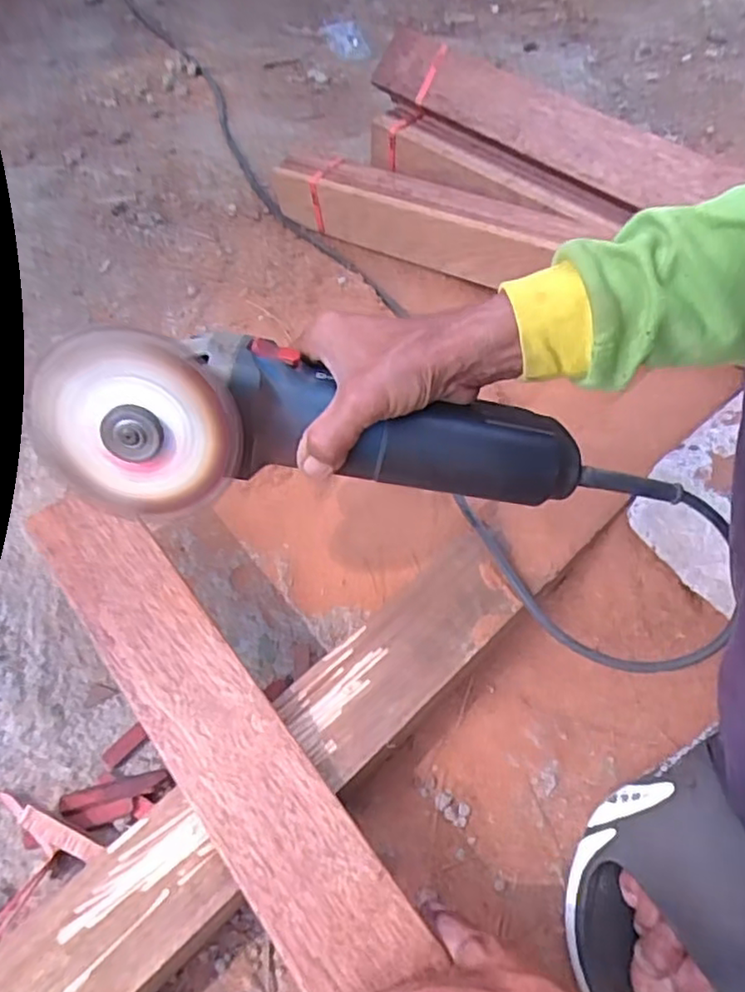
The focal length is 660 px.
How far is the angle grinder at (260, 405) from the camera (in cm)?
36.1
